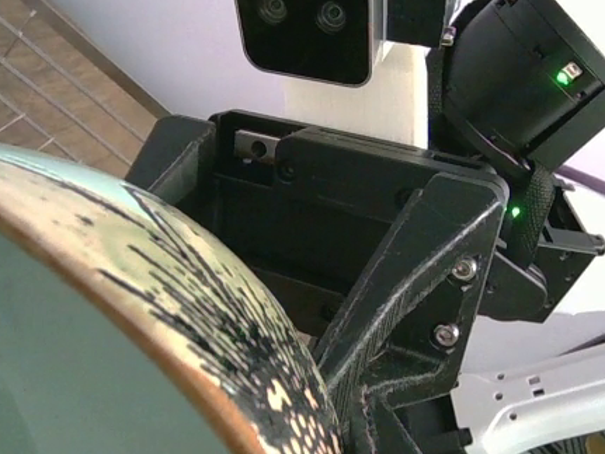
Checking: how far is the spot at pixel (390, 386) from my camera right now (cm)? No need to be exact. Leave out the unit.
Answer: 15
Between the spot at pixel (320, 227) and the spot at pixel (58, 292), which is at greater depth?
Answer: spot at pixel (320, 227)
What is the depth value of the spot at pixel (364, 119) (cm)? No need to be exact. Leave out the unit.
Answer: 19
